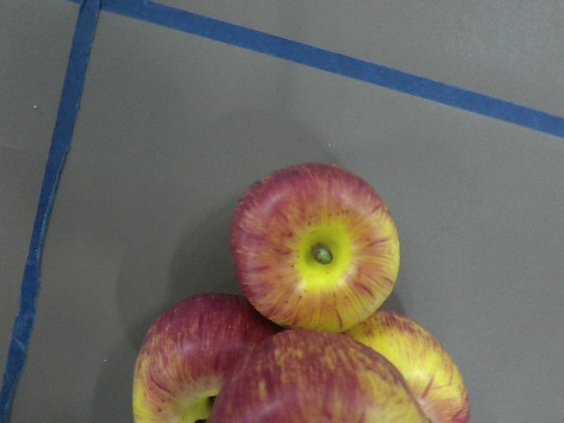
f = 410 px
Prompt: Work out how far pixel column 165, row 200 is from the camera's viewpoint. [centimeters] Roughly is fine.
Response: 21 cm

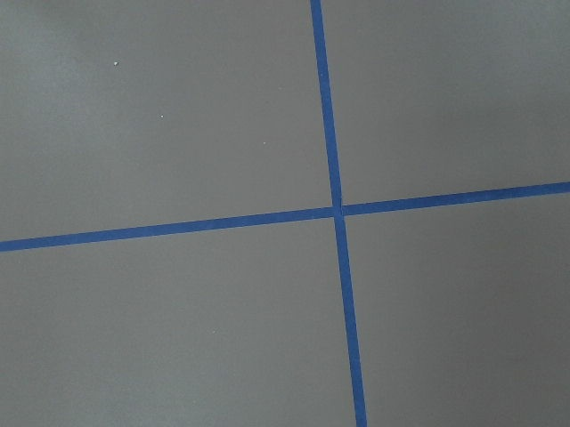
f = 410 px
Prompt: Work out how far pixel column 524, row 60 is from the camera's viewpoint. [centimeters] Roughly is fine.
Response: 39 cm

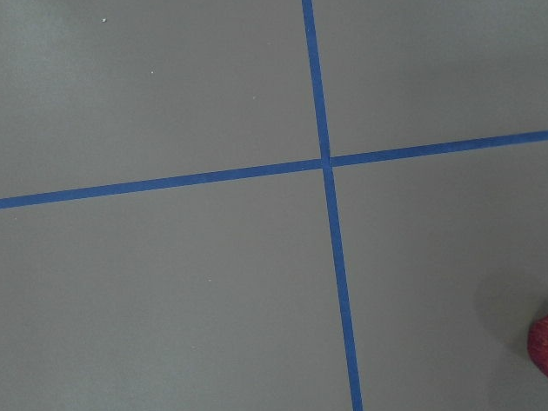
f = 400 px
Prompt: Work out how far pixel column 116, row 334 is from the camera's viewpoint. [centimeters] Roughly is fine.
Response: 41 cm

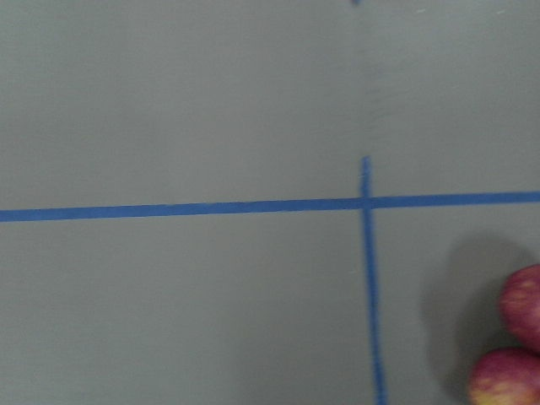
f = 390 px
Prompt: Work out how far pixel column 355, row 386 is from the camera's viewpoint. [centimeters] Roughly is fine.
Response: 33 cm

